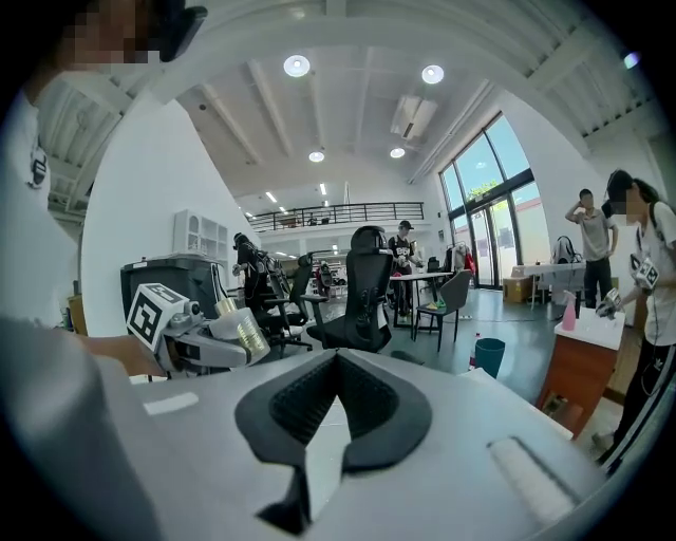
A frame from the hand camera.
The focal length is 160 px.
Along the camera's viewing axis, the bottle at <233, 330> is 0.18 m out.
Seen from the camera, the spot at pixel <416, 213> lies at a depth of 5.90 m.
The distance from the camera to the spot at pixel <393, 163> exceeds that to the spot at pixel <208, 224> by 3.39 m.
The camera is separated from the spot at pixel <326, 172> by 5.31 m.
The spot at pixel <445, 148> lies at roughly 3.78 m from the camera.
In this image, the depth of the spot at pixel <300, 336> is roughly 1.92 m.
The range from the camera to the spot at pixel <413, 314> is 1.74 m.
